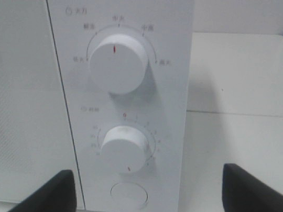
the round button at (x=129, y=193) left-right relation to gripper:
left
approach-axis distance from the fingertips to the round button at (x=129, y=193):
10.2 cm
